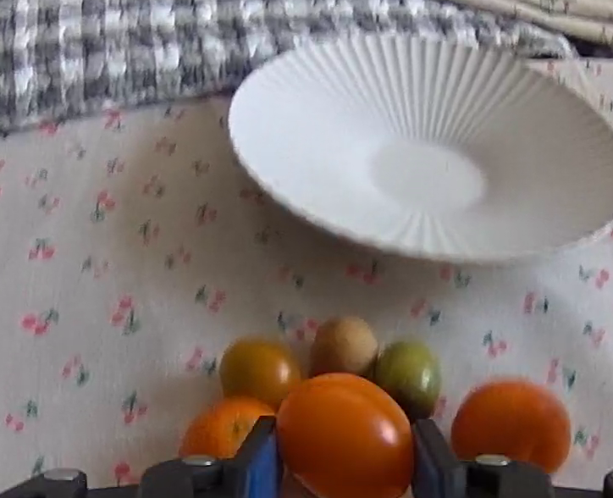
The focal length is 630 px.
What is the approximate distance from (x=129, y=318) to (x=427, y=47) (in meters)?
0.262

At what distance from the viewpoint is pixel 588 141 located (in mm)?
334

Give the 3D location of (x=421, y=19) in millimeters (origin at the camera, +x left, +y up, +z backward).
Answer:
(-83, 171, -441)

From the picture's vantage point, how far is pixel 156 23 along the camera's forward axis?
1.315 ft

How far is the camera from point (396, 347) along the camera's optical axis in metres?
0.240

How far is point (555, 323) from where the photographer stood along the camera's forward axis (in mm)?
276

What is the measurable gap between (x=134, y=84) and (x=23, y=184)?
0.323 feet

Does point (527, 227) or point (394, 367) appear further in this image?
point (527, 227)

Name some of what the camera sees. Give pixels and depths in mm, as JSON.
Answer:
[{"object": "dark tomato", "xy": [259, 369], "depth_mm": 229}, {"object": "grey checked blanket", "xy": [18, 3], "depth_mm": 393}, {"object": "white ribbed plate", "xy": [424, 160], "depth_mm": 362}, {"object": "orange tomato", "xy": [345, 439], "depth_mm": 131}, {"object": "mandarin", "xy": [221, 427], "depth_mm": 203}, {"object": "brown fruit", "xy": [345, 344], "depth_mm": 242}]

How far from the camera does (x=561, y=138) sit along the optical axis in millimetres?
345

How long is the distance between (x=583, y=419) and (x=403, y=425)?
140 millimetres

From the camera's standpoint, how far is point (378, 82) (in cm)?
38.8

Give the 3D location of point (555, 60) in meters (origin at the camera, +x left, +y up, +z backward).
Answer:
(-0.184, 0.143, -0.432)

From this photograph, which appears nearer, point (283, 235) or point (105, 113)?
point (283, 235)

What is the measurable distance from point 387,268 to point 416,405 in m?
0.088

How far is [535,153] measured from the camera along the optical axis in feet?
1.142

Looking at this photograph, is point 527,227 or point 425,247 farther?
point 527,227

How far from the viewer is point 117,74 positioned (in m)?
0.387
